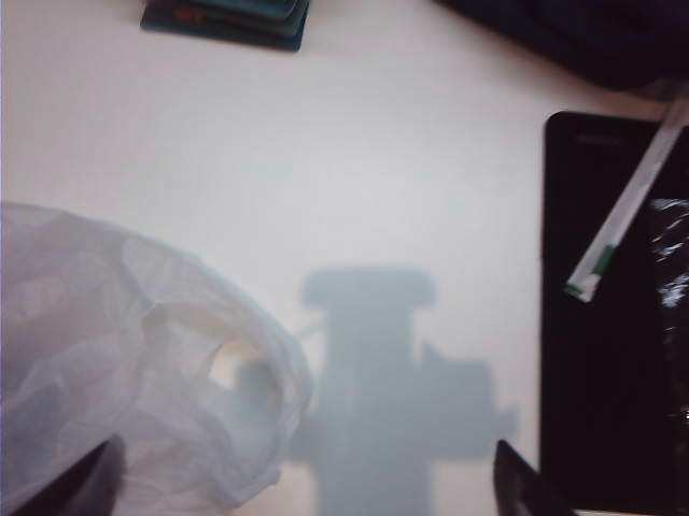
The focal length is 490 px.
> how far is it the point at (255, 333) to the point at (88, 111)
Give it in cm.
Just about 21.9cm.
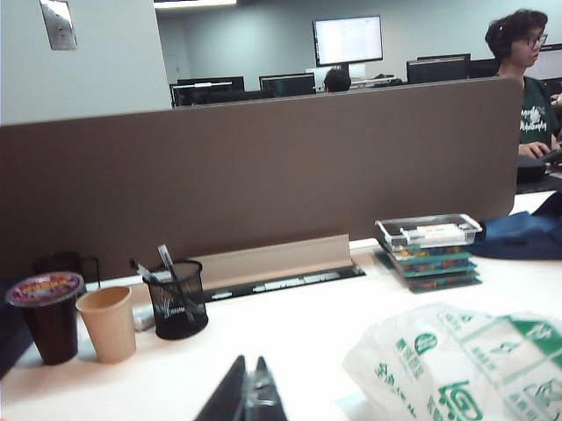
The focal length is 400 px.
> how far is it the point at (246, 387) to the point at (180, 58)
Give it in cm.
Just about 525.7cm.
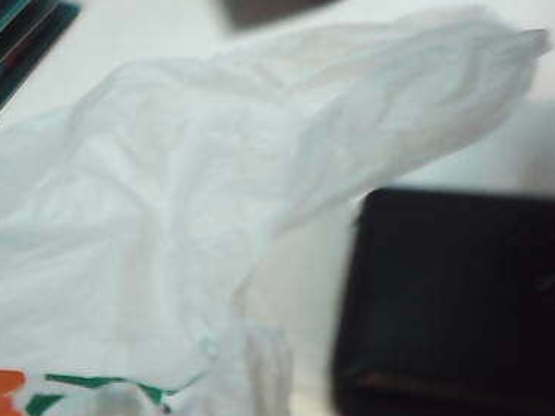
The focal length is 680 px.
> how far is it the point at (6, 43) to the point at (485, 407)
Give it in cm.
Just about 39.4cm.
